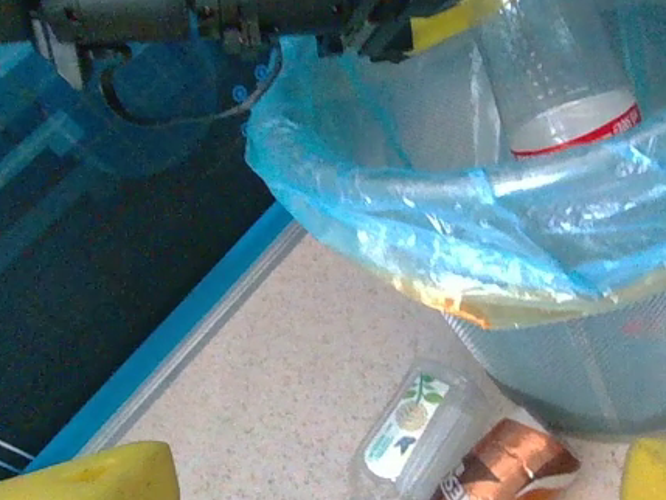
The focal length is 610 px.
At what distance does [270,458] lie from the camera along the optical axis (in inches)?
20.86

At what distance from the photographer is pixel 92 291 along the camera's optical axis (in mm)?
679

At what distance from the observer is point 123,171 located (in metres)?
0.656

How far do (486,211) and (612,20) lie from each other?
25.1 cm

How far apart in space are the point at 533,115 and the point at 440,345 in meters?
0.292

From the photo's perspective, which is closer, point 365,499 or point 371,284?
point 365,499

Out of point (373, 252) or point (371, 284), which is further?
point (371, 284)

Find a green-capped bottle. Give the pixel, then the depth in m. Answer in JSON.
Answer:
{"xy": [395, 472], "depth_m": 0.403}

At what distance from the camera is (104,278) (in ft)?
2.241

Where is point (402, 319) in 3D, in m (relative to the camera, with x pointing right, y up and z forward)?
(0.065, -0.063, 0.554)

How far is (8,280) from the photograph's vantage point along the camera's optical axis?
62.3 centimetres

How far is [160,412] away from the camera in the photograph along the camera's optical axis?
632mm

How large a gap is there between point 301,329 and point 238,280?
15.4 centimetres

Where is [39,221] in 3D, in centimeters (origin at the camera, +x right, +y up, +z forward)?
(-28.7, 2.8, 62.3)

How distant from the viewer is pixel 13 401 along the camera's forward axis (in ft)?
2.188

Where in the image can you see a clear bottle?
(555,53)

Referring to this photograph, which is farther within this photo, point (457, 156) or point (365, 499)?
point (457, 156)

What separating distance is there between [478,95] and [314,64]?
0.149 meters

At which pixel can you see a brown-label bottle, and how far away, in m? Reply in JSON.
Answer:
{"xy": [488, 480], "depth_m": 0.364}

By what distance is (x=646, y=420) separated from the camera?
0.358m
